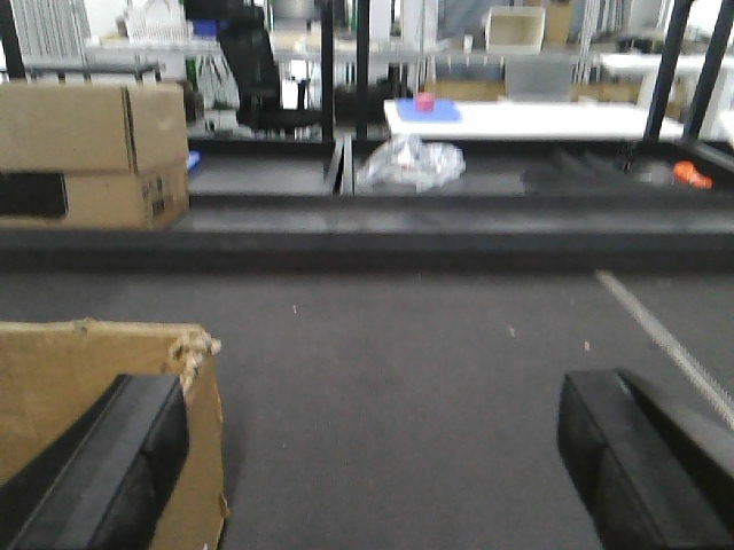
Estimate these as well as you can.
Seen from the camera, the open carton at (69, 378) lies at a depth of 44 centimeters.
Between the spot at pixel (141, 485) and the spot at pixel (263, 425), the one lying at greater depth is the spot at pixel (263, 425).
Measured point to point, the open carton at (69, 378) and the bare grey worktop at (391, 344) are 41 centimeters apart.
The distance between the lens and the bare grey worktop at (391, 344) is 75 centimeters.
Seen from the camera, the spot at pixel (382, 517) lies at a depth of 51 centimeters.
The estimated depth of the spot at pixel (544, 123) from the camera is 224 centimeters.
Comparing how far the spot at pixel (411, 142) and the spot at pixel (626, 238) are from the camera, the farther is the spot at pixel (411, 142).
